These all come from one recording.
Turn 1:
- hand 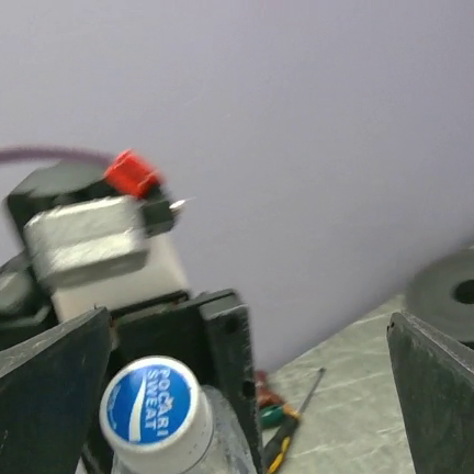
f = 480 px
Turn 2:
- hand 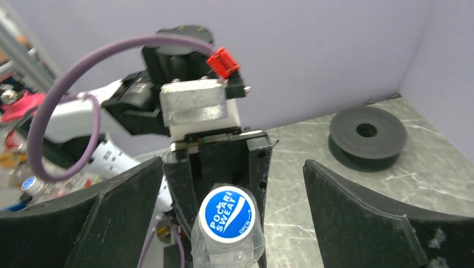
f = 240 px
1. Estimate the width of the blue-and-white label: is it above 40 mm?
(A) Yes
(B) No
B
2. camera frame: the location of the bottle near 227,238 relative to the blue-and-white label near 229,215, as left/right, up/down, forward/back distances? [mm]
Left: 1 mm, down: 10 mm, back: 5 mm.
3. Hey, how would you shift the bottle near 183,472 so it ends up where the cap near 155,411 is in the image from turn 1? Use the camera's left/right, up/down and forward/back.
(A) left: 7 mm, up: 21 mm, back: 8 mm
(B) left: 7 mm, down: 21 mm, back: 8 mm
A
